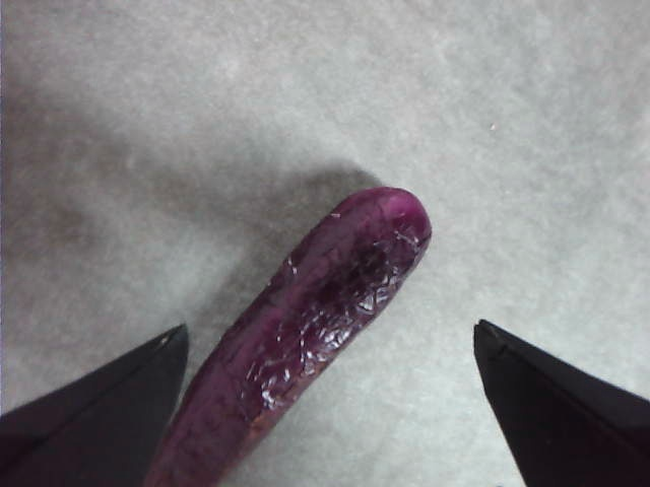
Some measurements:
how far do my fingers have to go to hit the dark purple eggplant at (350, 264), each way
I need it in inches. Return JSON. Count right and up and forward as positive.
Answer: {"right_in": 0.3, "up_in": 0.2, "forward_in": 1.5}
